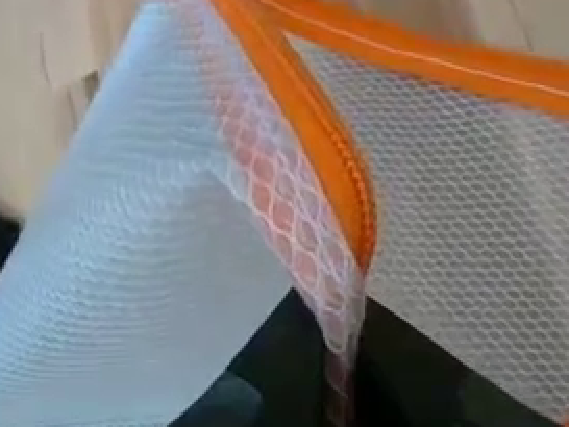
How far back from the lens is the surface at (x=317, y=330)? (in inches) 3.4 inches.
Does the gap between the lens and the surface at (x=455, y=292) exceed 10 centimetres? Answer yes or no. Yes.
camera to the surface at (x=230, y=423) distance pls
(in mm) 63 millimetres.
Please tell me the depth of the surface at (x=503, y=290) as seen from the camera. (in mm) 224 millimetres.
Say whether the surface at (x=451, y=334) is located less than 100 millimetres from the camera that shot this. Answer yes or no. No.
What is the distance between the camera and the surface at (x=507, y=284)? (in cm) 22.4 centimetres.
